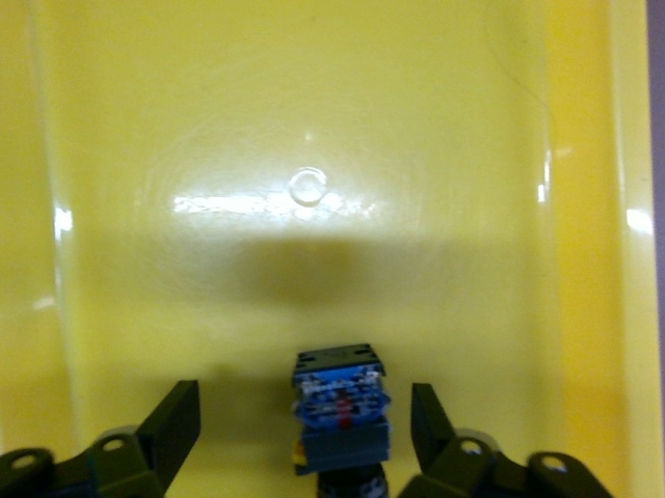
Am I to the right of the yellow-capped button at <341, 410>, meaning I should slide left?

no

